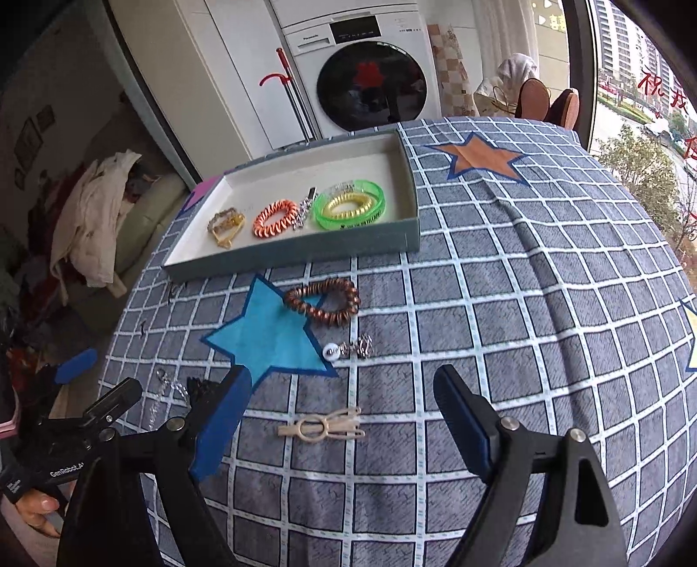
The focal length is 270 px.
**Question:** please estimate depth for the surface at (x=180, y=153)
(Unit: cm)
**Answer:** ~87.0 centimeters.

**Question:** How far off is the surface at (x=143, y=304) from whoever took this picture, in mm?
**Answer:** ~304 millimeters.

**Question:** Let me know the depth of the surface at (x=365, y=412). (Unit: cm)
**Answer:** ~15.8 centimeters.

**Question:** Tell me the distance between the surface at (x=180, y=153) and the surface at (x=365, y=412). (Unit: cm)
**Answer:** ~121.4 centimeters.

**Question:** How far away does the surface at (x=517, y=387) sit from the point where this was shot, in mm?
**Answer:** ~136 millimeters.

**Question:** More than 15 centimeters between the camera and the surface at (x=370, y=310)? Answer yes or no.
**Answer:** Yes.

